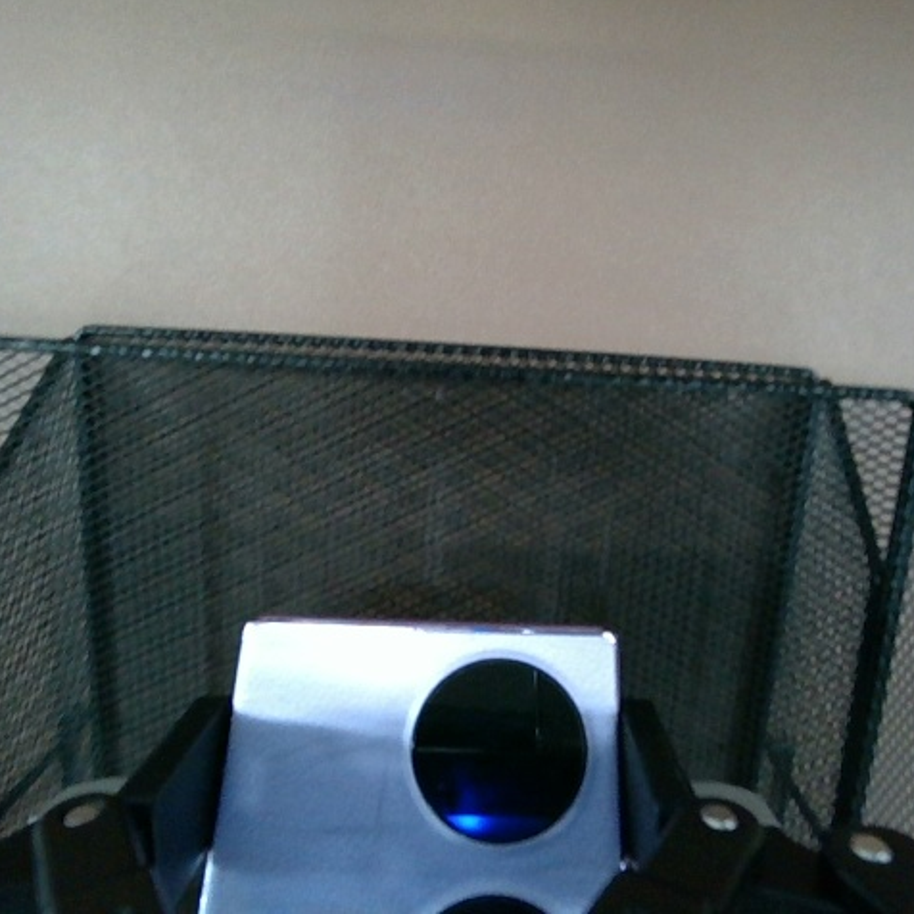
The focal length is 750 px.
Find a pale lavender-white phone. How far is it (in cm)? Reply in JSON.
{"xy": [423, 770], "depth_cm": 13.6}
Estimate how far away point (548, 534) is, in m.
0.254
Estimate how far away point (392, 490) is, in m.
0.250
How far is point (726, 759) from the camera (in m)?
0.271
